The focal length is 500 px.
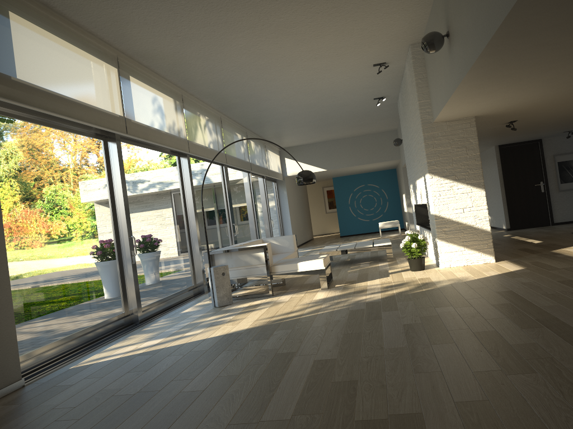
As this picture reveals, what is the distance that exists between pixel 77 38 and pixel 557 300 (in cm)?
487

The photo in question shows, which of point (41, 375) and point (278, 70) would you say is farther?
point (278, 70)

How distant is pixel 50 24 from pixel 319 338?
355cm

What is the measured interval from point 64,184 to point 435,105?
14.4 ft

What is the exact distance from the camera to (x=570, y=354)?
2.68 m

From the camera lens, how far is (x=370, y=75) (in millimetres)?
8014

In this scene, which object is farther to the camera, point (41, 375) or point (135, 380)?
point (41, 375)

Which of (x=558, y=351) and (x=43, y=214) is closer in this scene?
(x=558, y=351)

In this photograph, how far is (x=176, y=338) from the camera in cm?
442

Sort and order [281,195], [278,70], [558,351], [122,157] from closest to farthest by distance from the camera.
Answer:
[558,351] → [122,157] → [278,70] → [281,195]

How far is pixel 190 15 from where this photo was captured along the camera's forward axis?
4.89 meters

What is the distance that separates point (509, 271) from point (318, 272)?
2198mm

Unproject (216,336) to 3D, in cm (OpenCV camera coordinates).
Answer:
(-61, 111, 430)

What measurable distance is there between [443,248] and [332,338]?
3.43 metres

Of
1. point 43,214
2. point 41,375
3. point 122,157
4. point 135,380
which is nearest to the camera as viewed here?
point 135,380

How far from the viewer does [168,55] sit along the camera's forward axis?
5891mm

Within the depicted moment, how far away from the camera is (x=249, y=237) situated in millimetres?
10336

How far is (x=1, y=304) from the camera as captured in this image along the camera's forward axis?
3413 mm

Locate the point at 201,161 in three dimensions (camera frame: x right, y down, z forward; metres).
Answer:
(-1.37, -0.75, 8.04)

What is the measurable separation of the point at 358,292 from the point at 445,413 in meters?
3.44

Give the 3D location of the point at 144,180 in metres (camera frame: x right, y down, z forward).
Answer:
(-1.75, -0.35, 6.11)

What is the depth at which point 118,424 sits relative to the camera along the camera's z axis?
2535mm

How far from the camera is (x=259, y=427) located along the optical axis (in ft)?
7.46
